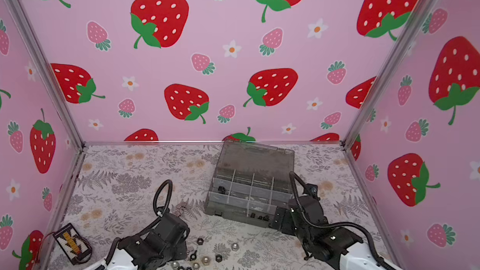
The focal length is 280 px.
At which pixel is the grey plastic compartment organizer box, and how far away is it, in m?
(254, 174), 1.149 m
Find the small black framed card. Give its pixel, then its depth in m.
(70, 242), 0.926 m
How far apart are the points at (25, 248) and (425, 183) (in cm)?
124.7
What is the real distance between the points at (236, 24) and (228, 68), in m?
0.152
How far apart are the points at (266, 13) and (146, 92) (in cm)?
49.9
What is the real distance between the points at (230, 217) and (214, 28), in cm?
63.2
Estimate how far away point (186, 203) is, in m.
1.038
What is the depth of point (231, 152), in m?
1.210
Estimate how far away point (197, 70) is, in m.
1.013
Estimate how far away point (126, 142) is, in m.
1.264
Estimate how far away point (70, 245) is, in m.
0.920
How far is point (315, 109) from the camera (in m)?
1.148
